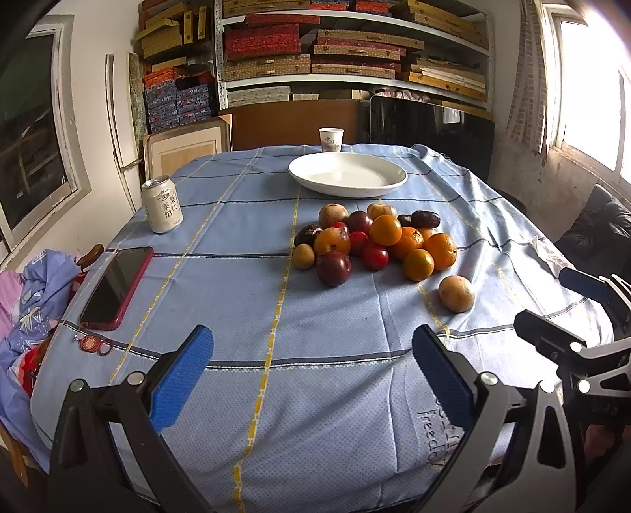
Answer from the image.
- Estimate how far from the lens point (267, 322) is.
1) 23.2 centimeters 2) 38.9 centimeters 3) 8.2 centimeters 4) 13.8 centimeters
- 1
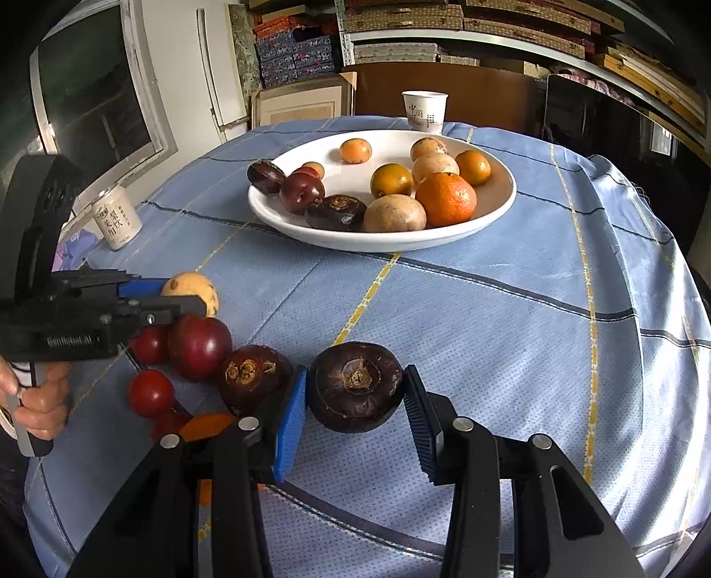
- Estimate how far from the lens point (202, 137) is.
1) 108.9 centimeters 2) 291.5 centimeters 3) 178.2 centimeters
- 1
